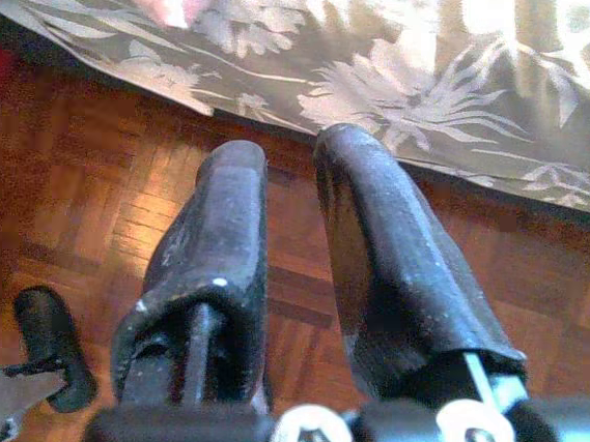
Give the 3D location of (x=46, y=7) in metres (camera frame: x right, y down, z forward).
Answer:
(-0.217, -0.186, 0.347)

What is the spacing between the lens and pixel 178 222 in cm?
6.9

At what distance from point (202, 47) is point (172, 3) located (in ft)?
0.234

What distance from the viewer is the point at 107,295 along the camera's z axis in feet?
2.133

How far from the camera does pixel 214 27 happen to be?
1.003 ft

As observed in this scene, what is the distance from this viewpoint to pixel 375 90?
0.350 meters

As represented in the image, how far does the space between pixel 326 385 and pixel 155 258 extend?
27.29 inches

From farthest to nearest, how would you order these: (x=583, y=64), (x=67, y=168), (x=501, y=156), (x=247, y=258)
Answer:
(x=67, y=168), (x=501, y=156), (x=583, y=64), (x=247, y=258)

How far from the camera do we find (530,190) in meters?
0.501

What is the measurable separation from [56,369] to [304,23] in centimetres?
60.6

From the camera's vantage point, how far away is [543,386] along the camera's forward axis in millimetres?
753

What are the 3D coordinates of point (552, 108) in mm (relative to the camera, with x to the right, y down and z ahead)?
(204, -90, 331)

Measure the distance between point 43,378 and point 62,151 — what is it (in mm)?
337

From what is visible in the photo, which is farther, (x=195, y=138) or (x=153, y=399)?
(x=195, y=138)

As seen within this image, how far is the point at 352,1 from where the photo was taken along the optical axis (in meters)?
0.278

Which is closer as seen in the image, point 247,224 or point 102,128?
point 247,224

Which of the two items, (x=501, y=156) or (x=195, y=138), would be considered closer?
(x=501, y=156)

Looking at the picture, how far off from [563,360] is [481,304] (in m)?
0.861

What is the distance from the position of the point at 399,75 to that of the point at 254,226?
0.298 meters

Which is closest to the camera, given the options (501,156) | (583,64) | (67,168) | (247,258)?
(247,258)

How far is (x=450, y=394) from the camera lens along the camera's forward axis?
0.065 metres

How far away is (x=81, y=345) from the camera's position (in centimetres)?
64.4

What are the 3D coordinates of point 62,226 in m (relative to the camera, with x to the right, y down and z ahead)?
(-0.369, 0.008, 0.641)
